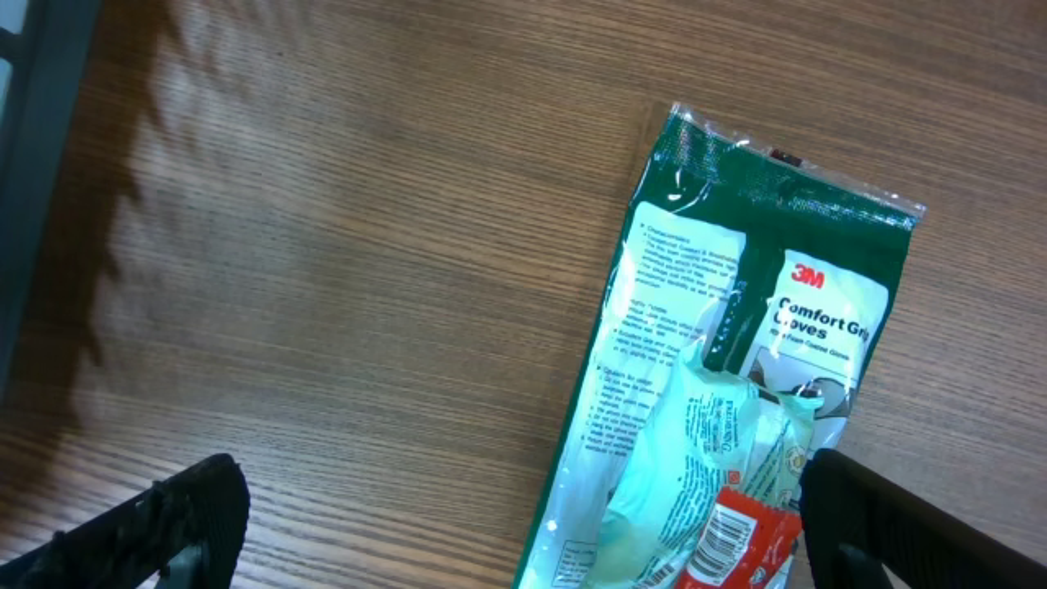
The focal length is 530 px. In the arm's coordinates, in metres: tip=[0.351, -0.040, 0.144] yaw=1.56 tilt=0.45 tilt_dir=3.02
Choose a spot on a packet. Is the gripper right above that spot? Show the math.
Packet: at (746, 221)
Where the gripper would land: (504, 365)
Offset right in the picture ≈ 0.110 m
Offset up in the picture ≈ 0.068 m
Picture right, in the arm's axes = (cos(yaw), sin(yaw)) = (cos(1.56), sin(1.56)) = (0.011, 1.000)
Picture up, in the arm's axes = (-sin(yaw), cos(yaw)) = (-1.000, 0.011)
Move = offset right · picture right + offset up · picture up = 0.110 · (0.011, 1.000) + 0.068 · (-1.000, 0.011) = (-0.067, 0.111) m
New position = tip + move = (0.351, -0.040) + (-0.067, 0.111) = (0.284, 0.071) m
Length of the move = √((-0.067)² + 0.111²) = 0.130 m
Lined up (within 0.02 m)? 0.130 ≥ 0.02, so no
